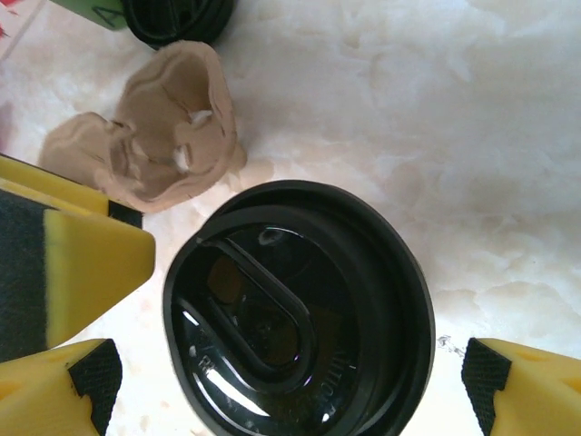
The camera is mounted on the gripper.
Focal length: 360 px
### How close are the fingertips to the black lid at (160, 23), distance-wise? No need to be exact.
11 inches

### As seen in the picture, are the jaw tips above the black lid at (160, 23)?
no

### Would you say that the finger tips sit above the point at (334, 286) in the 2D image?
no

